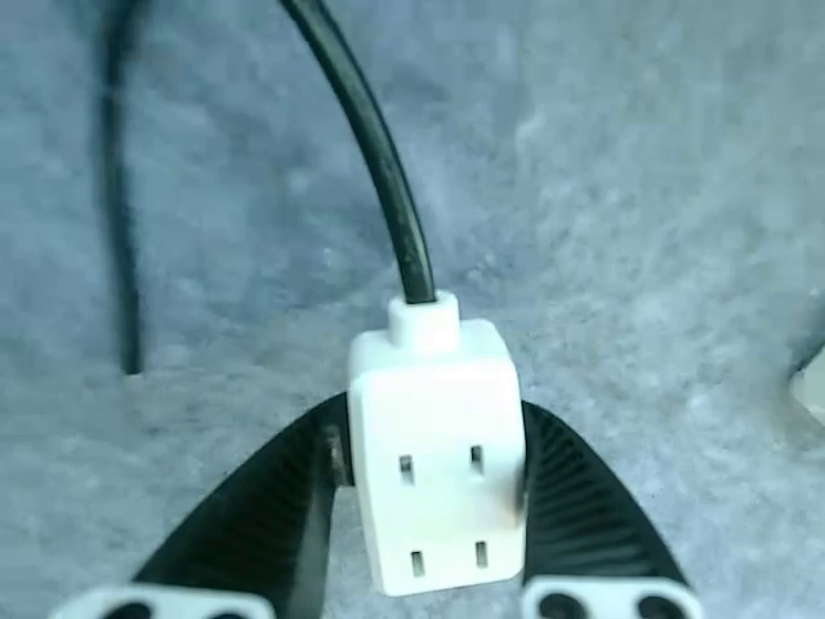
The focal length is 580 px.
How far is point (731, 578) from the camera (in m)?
0.174
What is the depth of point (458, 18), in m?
0.118
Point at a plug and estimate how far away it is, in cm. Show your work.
Position in the image: (433, 399)
Edges: (352, 451), (524, 432)
Size in pixels = sqrt((524 - 352)**2 + (451 - 432)**2) = 173 px
True size ~ 3.1 cm
Depth = focal length * true size / size in pixels = 580 * 3.1 / 173 = 10.4 cm
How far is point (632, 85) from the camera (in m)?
0.125
